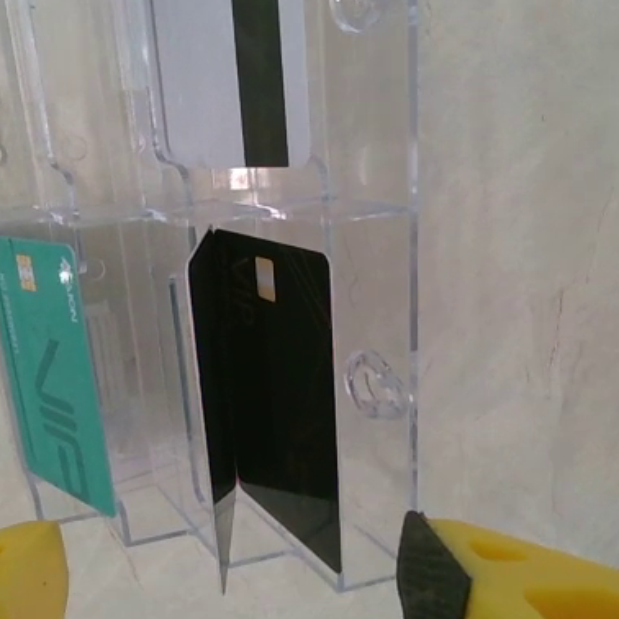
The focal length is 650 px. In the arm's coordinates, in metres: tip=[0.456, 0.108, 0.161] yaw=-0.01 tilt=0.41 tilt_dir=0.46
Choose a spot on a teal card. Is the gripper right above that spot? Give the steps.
Teal card: pixel (43, 328)
Going straight down, the gripper lands at: (82, 309)
Gap right in the picture ≈ -0.016 m
Gap up in the picture ≈ 0.004 m
Picture right, in the arm's axes = (cos(yaw), sin(yaw)) = (cos(-0.01), sin(-0.01)) = (1.000, -0.010)
Picture up, in the arm's axes = (-sin(yaw), cos(yaw)) = (0.010, 1.000)
Move = gap right * picture right + gap up * picture up = -0.016 * (1.000, -0.010) + 0.004 * (0.010, 1.000) = (-0.016, 0.004) m
Target = tip + move = (0.456, 0.108) + (-0.016, 0.004) = (0.440, 0.112) m
Distance to move = sqrt((-0.016)^2 + 0.004^2) = 0.016 m
Lined up (within 0.02 m)? 0.016 < 0.02, so yes
